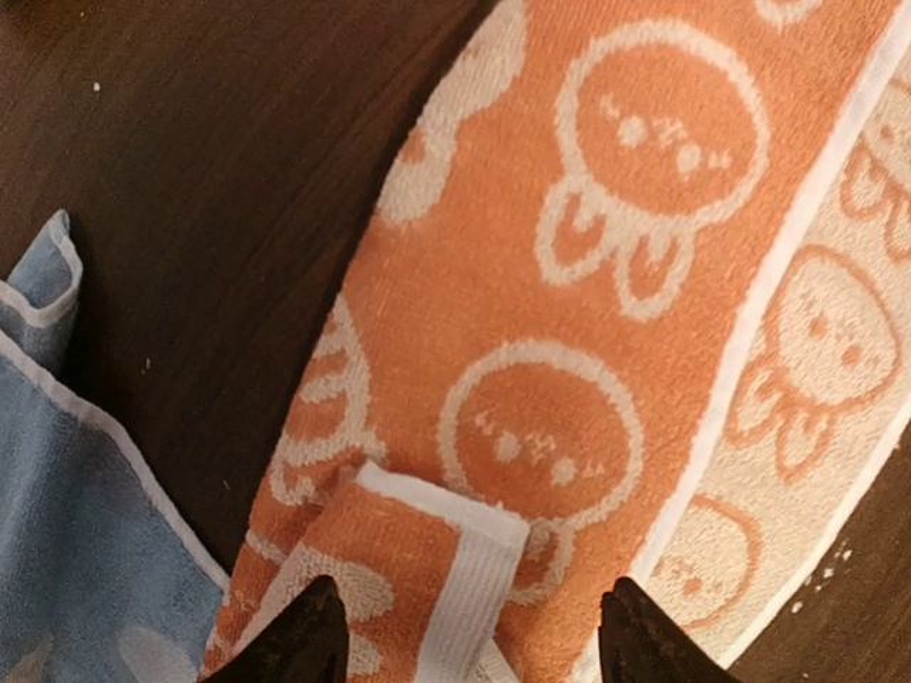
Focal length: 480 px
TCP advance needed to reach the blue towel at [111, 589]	1.9 cm
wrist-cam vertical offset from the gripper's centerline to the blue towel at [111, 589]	down: 4.8 cm
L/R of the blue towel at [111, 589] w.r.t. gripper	left
